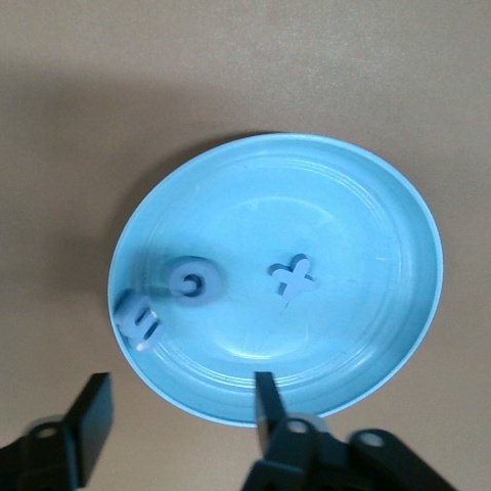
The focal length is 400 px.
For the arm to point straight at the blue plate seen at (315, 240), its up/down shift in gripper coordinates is 0.05 m up.
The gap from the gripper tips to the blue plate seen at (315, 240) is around 0.13 m.
